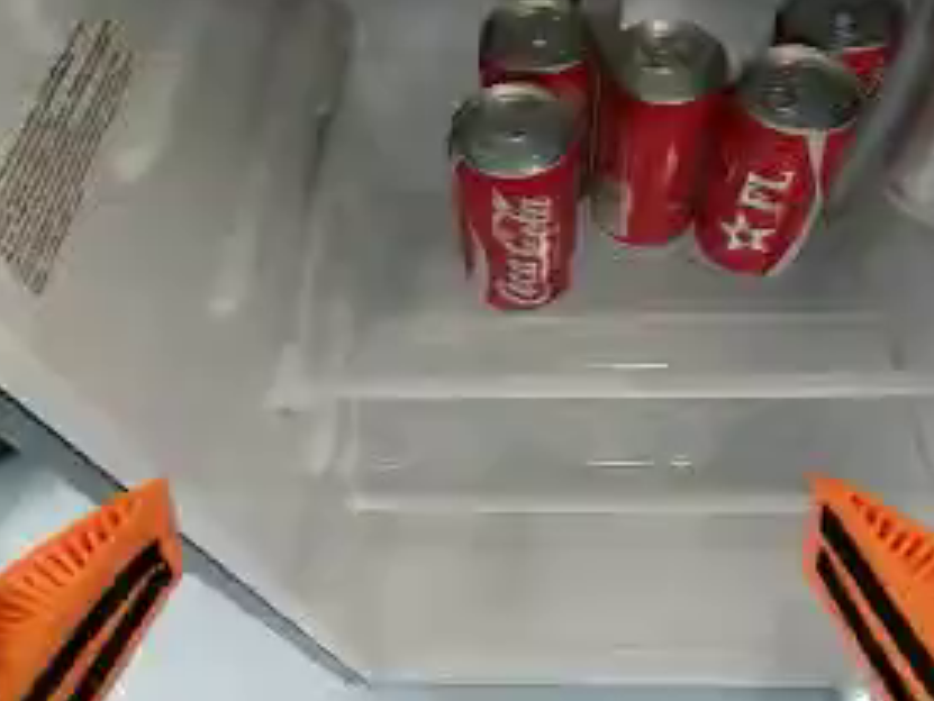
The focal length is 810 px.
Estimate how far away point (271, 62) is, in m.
0.389
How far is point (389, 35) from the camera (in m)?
0.536
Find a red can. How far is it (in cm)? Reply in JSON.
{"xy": [794, 112], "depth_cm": 33.7}
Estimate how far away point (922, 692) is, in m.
0.133
